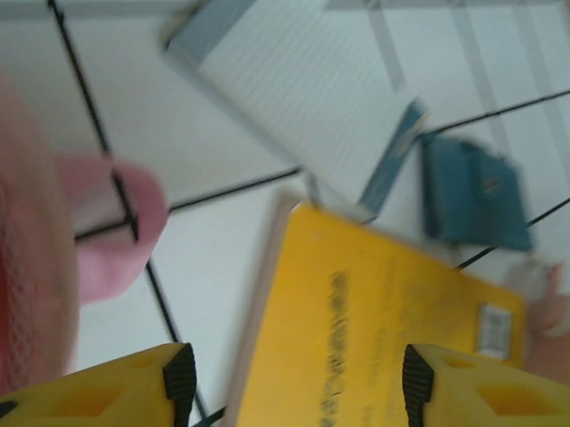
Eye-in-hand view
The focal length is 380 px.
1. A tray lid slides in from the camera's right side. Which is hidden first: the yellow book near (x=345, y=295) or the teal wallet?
the teal wallet
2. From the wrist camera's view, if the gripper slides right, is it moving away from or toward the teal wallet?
toward
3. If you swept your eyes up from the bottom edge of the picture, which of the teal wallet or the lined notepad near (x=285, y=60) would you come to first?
the teal wallet
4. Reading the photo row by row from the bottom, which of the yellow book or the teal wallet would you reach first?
the yellow book
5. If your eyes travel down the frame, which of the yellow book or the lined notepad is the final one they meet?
the yellow book
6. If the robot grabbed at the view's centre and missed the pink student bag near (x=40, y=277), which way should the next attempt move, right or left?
left
